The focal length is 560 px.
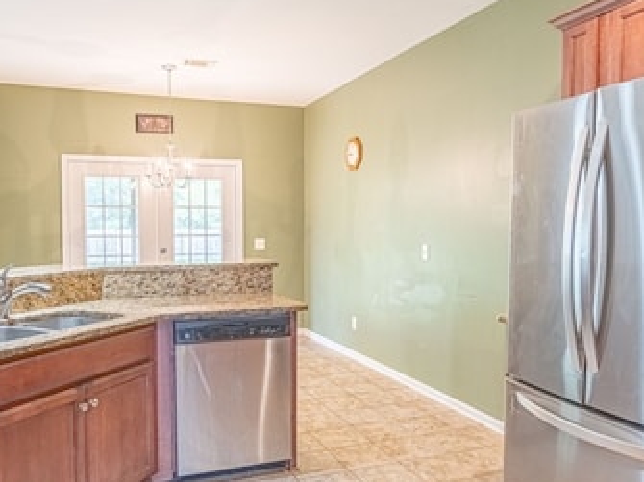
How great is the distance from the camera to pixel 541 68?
3.21m

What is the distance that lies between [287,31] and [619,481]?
3369mm

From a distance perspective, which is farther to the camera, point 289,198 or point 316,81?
point 289,198

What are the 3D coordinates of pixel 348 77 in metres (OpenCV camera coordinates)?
(0.24, -1.55, 5.35)

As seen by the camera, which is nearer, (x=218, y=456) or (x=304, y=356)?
(x=218, y=456)

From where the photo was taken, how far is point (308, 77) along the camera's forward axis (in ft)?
17.4

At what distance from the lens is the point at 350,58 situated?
4.74 meters

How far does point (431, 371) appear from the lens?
426cm

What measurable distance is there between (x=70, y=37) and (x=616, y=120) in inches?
146

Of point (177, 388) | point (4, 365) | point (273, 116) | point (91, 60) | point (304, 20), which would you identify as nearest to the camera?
point (4, 365)

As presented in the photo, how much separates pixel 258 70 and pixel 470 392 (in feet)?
10.6

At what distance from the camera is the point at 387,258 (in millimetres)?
4917

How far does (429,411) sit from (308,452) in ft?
3.61

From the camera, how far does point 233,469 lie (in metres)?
2.87

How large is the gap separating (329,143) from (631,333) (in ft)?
14.9

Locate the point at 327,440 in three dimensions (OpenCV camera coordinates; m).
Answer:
(0.03, 1.22, 3.43)

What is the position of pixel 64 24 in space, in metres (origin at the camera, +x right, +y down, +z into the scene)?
(-1.77, -1.48, 3.75)

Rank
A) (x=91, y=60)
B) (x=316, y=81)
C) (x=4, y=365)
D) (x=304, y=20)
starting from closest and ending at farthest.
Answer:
(x=4, y=365), (x=304, y=20), (x=91, y=60), (x=316, y=81)

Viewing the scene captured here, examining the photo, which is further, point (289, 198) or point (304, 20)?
point (289, 198)

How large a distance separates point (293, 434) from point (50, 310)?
1414mm

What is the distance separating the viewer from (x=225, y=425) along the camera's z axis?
9.27ft

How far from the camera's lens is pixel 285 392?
2.94 meters

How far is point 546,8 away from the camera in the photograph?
3.19 m
